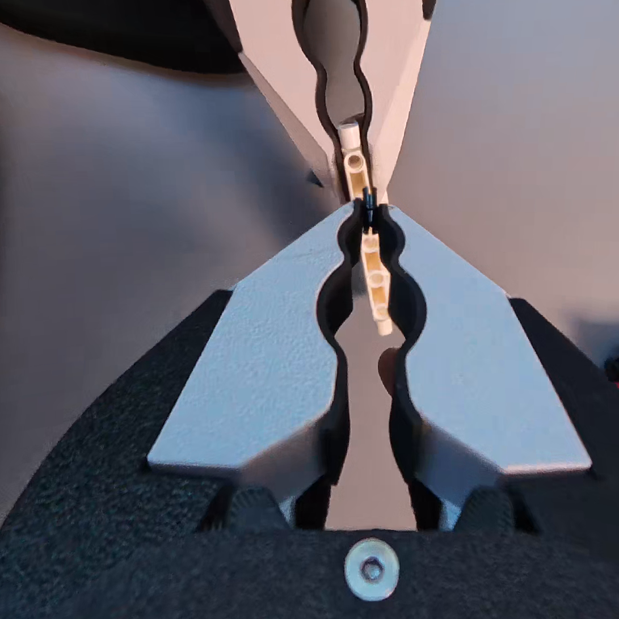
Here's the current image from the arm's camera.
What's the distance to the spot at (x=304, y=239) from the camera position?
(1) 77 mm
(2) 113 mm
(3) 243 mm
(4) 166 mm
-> 2
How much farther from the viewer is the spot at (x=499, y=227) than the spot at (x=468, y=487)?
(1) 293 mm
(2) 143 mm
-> 2
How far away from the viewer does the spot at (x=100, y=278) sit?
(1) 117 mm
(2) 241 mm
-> 2
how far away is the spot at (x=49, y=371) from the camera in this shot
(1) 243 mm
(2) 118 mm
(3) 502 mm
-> 1
